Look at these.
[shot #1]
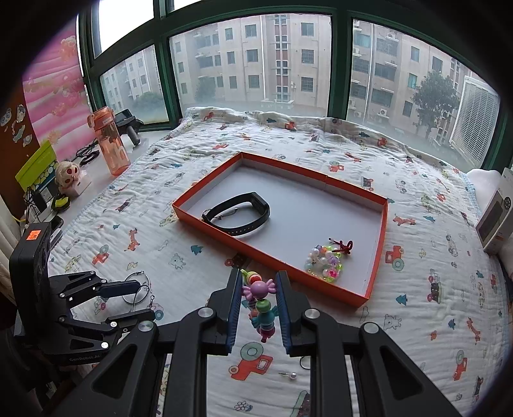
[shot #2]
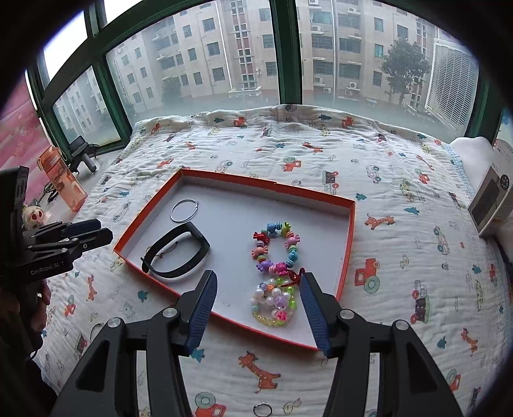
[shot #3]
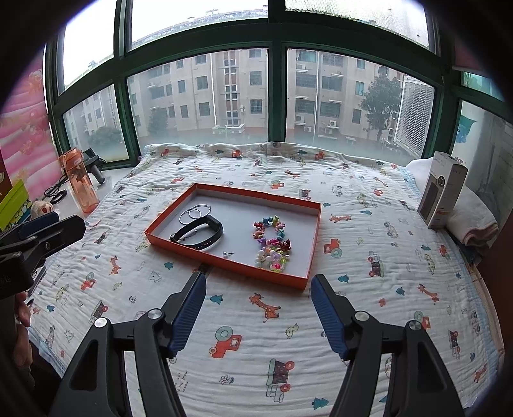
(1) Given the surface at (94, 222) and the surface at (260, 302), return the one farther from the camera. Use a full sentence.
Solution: From the camera's viewpoint, the farther of the surface at (94, 222) and the surface at (260, 302) is the surface at (94, 222).
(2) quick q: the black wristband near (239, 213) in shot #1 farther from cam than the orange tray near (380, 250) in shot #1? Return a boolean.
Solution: True
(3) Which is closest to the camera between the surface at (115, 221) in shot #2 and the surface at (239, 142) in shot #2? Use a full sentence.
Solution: Between the surface at (115, 221) in shot #2 and the surface at (239, 142) in shot #2, the lens is nearest to the surface at (115, 221) in shot #2.
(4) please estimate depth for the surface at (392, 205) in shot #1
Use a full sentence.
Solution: Along the camera's viewing axis, the surface at (392, 205) in shot #1 is 12.1 inches out.
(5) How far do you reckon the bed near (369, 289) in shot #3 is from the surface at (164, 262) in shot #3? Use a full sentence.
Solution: The distance separating the bed near (369, 289) in shot #3 and the surface at (164, 262) in shot #3 is roughly 13.5 inches.
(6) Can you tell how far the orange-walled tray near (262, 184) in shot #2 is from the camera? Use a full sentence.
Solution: The orange-walled tray near (262, 184) in shot #2 appears at a camera distance of 11.5 inches.
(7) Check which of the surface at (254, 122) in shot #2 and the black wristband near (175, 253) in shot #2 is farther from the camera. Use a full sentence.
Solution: Of the surface at (254, 122) in shot #2 and the black wristband near (175, 253) in shot #2, the more distant from the viewpoint is the surface at (254, 122) in shot #2.
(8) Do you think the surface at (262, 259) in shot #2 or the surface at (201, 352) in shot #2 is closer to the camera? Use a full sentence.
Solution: Looking at the surface at (262, 259) in shot #2 and the surface at (201, 352) in shot #2, what sits nearer the lens is the surface at (201, 352) in shot #2.
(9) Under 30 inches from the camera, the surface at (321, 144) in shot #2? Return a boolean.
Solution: True
